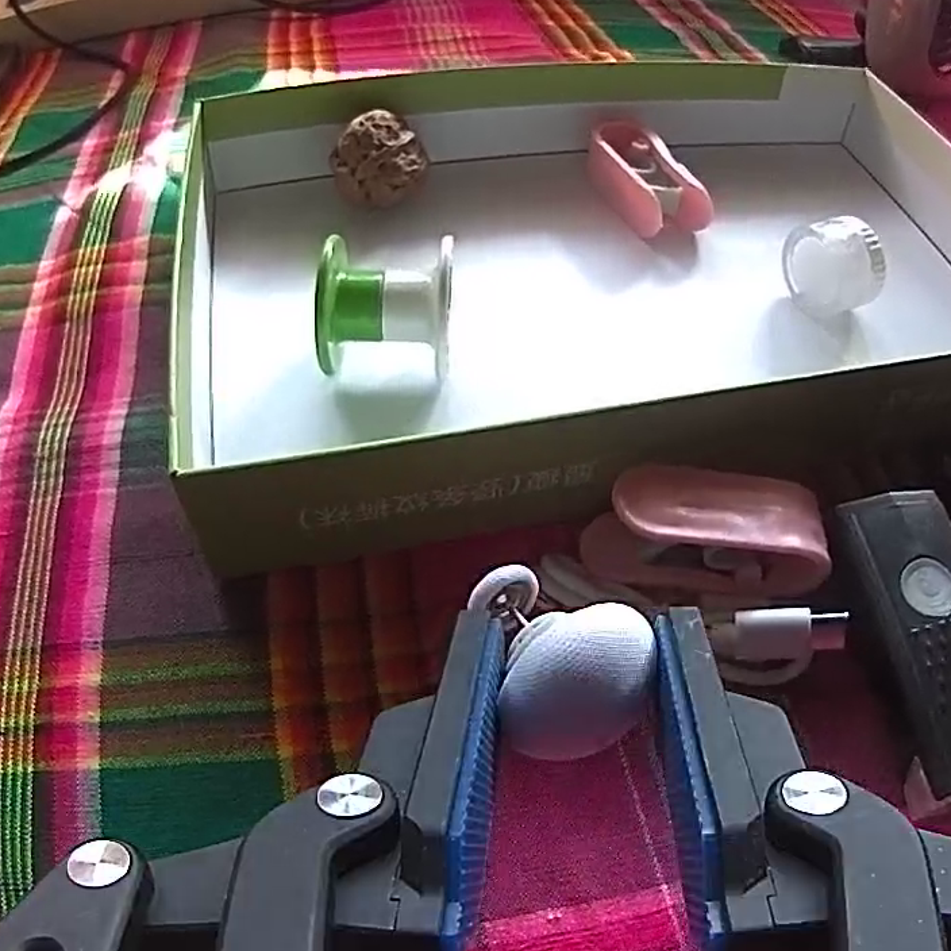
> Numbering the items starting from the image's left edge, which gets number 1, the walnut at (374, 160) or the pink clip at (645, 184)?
The walnut
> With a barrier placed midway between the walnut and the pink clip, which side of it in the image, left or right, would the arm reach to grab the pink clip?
Right
